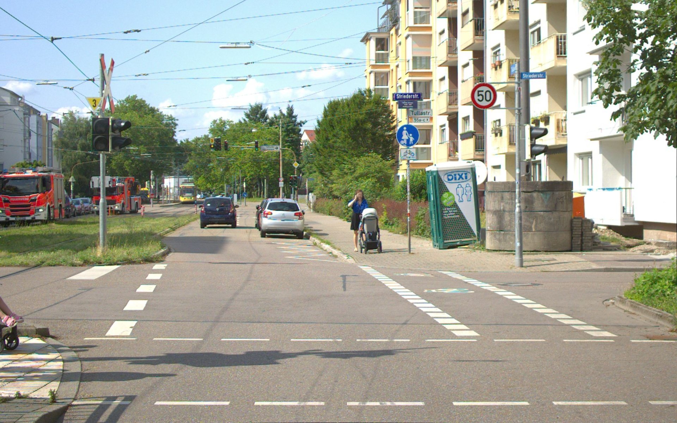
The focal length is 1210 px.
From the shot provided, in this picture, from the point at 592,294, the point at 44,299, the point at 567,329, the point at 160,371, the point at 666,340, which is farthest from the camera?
the point at 592,294

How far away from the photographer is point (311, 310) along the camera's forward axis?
51.9 feet

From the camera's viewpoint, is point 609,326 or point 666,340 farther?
point 609,326

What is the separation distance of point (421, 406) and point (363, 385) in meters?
0.98

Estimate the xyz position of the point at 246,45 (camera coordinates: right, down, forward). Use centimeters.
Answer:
(-400, -716, 5369)

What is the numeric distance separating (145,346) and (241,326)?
2147mm

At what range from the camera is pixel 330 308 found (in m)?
16.1

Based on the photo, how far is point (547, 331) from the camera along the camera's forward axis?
531 inches

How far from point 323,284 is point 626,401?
12.5 metres

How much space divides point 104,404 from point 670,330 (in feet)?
24.6

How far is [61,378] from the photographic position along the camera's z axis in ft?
32.1

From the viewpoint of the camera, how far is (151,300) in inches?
667

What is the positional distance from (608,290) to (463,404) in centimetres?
1149

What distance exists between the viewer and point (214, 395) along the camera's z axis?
8.92 m

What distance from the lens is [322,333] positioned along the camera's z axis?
518 inches

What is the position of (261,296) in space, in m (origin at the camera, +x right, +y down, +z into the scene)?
(-1.11, 1.33, 18.12)

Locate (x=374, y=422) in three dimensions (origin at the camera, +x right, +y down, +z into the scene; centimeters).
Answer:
(26, 142, 800)

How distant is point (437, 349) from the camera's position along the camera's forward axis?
11834 millimetres

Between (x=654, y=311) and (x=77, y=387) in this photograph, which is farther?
(x=654, y=311)

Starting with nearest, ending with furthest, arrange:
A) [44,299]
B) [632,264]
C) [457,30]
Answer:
[44,299] < [632,264] < [457,30]

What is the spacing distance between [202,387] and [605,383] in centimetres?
317

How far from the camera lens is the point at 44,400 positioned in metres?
8.63

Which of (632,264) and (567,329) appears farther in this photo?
(632,264)
